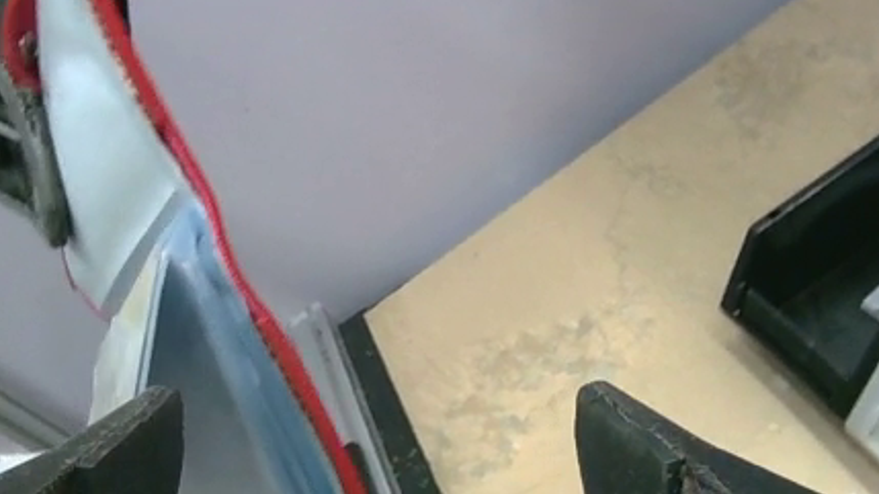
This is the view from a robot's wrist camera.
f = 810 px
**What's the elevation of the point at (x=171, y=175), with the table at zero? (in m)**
~0.432 m

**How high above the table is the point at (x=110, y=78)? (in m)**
~0.449 m

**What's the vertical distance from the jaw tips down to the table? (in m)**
~0.393 m

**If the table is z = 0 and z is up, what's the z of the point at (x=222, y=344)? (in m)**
~0.408 m

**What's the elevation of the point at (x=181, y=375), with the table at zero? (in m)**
~0.403 m

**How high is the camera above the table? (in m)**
~0.495 m

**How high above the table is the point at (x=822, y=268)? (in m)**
~0.016 m

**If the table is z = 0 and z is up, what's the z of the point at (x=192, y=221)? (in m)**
~0.425 m

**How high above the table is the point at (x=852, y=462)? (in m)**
~0.000 m

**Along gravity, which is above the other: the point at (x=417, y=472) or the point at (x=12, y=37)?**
The point at (x=12, y=37)

